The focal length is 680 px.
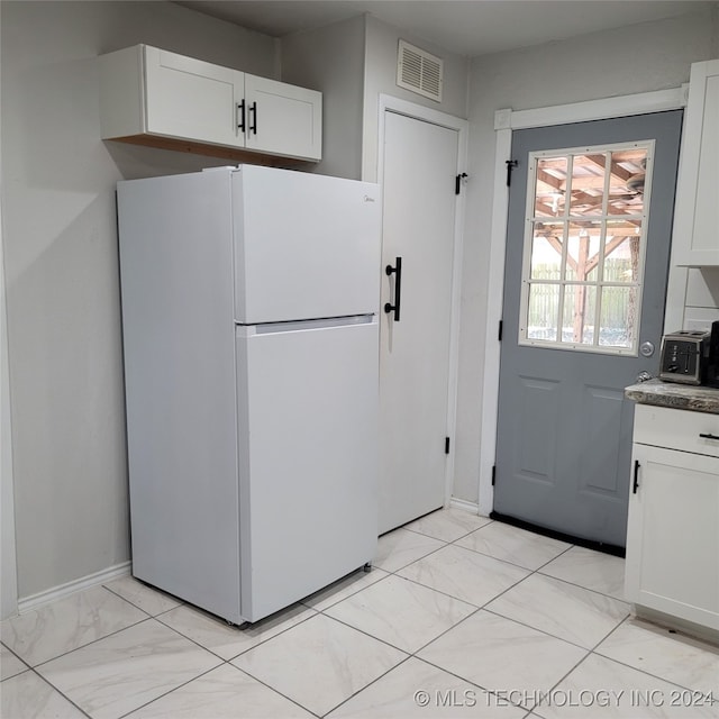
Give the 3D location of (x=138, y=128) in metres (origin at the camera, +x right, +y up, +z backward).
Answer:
(-0.80, 0.84, -2.46)

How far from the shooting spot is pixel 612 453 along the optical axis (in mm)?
3199

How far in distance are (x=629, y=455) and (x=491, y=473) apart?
0.75 metres

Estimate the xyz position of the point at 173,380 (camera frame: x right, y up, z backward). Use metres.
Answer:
(-0.71, -0.08, -2.59)

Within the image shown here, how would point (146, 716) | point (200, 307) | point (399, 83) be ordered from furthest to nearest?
point (399, 83) → point (200, 307) → point (146, 716)

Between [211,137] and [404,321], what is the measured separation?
4.13ft

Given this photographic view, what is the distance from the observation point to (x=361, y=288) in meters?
2.74

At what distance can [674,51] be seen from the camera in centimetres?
288

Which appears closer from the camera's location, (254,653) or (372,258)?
(254,653)

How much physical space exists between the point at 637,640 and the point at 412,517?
1323mm

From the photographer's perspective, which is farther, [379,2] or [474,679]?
[379,2]

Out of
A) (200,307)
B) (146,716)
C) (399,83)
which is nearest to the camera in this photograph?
(146,716)

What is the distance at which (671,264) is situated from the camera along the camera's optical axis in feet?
9.63

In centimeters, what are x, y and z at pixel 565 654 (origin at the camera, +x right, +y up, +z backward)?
(73, -104, -238)

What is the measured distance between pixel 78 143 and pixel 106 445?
1.20 meters

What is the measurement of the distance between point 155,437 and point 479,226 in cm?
195

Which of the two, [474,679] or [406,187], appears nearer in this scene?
[474,679]

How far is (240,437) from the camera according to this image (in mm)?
2385

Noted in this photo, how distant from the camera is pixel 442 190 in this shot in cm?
346

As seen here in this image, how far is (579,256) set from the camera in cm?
323

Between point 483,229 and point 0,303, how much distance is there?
228cm

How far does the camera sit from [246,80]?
2.73 meters

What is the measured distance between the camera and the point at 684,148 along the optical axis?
2.57m
